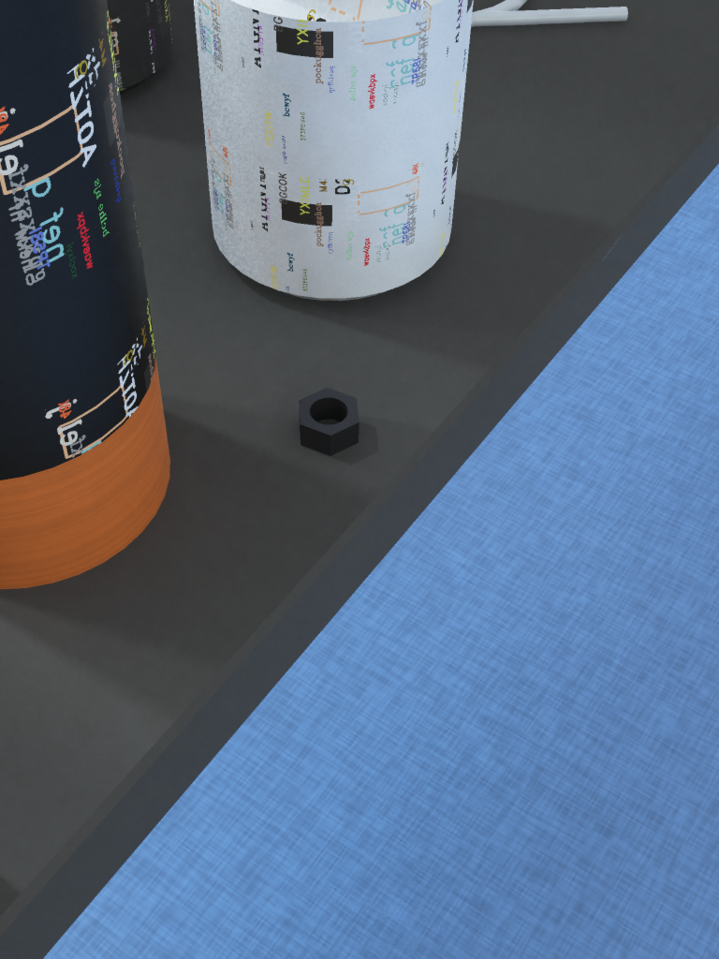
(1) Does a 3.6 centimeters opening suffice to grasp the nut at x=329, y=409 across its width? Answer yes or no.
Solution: Yes
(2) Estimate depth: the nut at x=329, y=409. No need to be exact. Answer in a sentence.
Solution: The nut at x=329, y=409 sits 34 centimeters from the camera.
